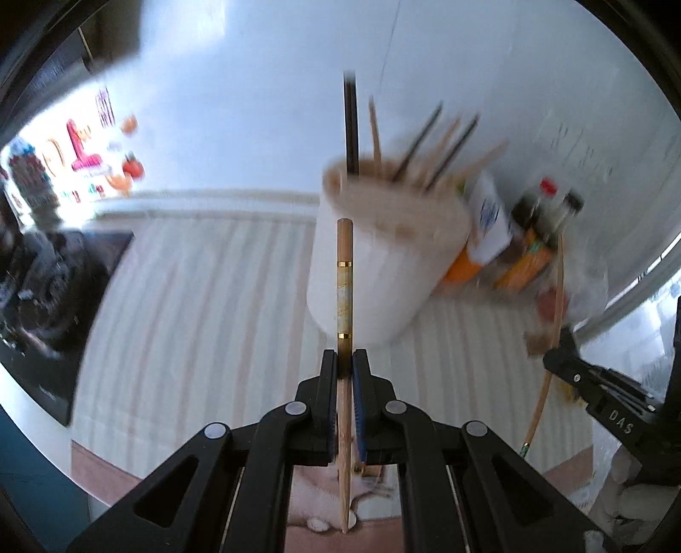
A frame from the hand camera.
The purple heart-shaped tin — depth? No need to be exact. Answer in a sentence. I don't see a purple heart-shaped tin.
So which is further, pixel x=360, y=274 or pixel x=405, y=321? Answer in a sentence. Of pixel x=360, y=274 and pixel x=405, y=321, the camera is farther from pixel x=405, y=321.
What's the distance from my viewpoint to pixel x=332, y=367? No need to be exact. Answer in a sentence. The camera is separated from pixel x=332, y=367 by 0.11 m.
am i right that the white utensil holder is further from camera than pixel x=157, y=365 No.
